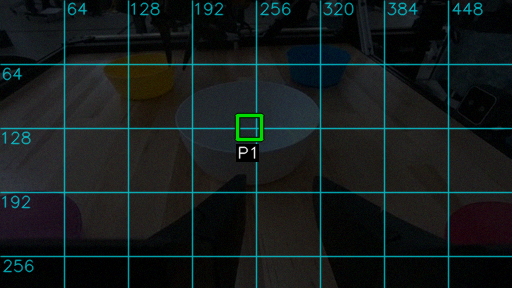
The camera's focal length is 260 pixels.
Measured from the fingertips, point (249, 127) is 258mm away.
